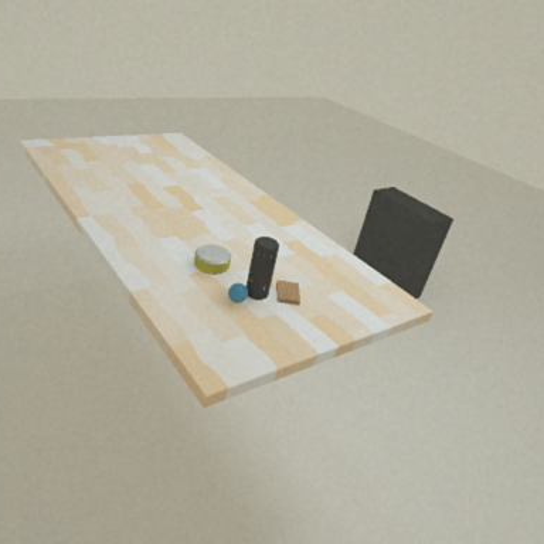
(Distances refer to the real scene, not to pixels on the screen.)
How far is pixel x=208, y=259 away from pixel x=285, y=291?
185 mm.
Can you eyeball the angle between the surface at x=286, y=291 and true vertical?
89 degrees.
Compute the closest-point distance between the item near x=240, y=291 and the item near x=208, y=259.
79 mm.
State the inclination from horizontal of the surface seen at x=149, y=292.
0 degrees.
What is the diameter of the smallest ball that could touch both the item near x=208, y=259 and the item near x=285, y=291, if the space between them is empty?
115 mm.
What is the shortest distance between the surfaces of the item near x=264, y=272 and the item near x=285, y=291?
19 mm.
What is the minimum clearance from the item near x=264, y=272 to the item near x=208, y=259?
72 mm.
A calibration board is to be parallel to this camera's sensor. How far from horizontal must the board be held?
59 degrees.
